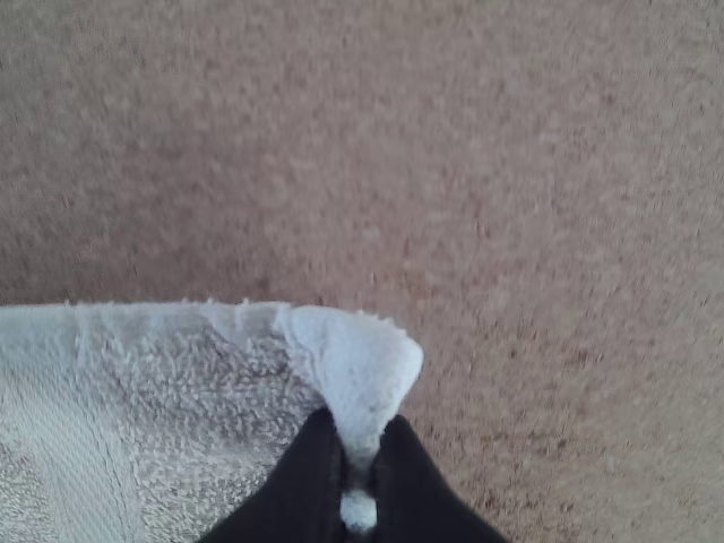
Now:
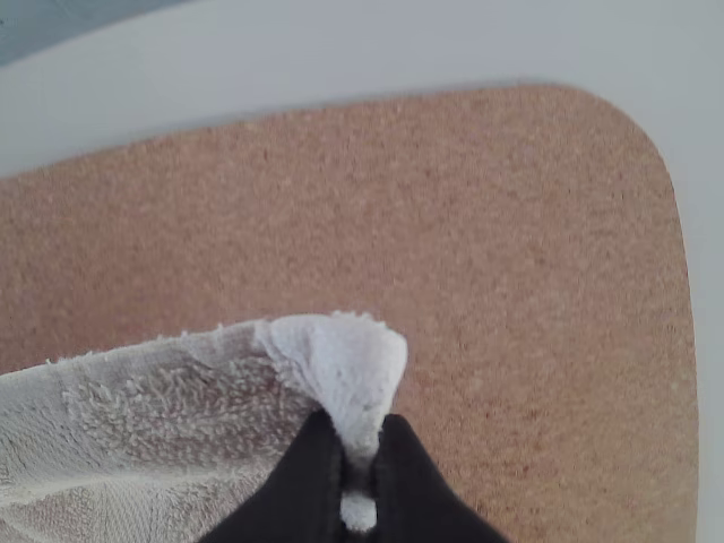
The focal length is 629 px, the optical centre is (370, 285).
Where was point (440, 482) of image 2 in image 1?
on the gripper
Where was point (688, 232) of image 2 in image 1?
out of view
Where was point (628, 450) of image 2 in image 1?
[701, 421]
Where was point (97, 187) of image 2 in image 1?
out of view
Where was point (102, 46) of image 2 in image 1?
out of view
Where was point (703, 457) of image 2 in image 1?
out of view
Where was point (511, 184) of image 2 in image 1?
out of view
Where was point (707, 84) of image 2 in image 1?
out of view
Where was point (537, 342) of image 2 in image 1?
[598, 239]
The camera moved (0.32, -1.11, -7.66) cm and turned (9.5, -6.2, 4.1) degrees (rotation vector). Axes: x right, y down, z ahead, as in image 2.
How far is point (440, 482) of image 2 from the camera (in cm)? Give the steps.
Match in image 1: it moves with the camera, so can't triangulate
Depth: about 6.7 cm
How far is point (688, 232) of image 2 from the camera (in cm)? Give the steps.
Match in image 1: out of view, so can't triangulate
Depth: about 18.2 cm
